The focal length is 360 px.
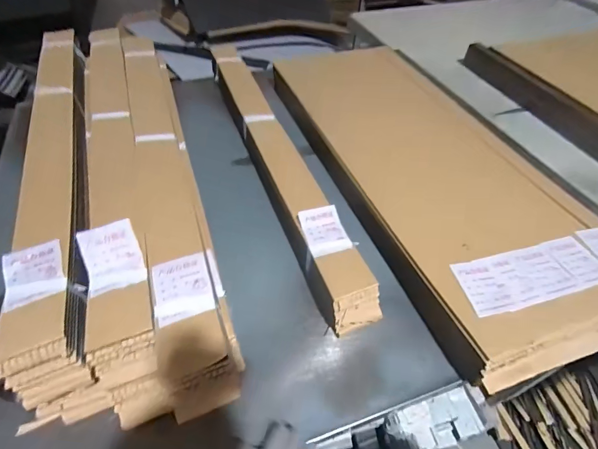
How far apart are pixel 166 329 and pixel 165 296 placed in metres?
0.050

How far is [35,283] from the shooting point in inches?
19.52

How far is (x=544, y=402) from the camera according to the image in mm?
1219

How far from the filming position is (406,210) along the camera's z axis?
91.2 cm

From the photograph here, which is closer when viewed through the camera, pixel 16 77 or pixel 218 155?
pixel 218 155

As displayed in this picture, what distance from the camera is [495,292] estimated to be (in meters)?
0.585

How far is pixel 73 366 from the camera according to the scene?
456 mm

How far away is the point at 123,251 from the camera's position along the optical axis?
518mm

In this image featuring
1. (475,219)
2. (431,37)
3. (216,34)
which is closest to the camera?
(475,219)

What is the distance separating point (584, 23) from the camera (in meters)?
1.834

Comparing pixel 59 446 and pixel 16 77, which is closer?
pixel 59 446

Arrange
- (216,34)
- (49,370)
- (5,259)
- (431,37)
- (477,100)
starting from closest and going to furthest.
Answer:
(49,370)
(5,259)
(477,100)
(431,37)
(216,34)

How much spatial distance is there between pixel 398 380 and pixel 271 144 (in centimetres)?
55.7

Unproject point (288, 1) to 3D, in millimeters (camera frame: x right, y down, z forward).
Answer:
(-68, -1474, 2390)

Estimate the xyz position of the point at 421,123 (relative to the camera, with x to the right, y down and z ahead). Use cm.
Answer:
(30.5, -25.0, 90.1)

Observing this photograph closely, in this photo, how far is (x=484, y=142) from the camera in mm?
868

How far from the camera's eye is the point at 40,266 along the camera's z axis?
20.30 inches

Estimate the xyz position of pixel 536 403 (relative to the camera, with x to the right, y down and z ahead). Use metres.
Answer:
(0.798, 0.603, 1.218)

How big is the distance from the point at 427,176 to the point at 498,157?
0.518 ft

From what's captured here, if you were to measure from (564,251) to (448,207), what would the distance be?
262 millimetres

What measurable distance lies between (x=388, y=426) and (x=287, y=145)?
74.2cm

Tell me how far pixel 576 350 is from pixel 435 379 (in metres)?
0.232

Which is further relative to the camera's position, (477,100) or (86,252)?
(477,100)
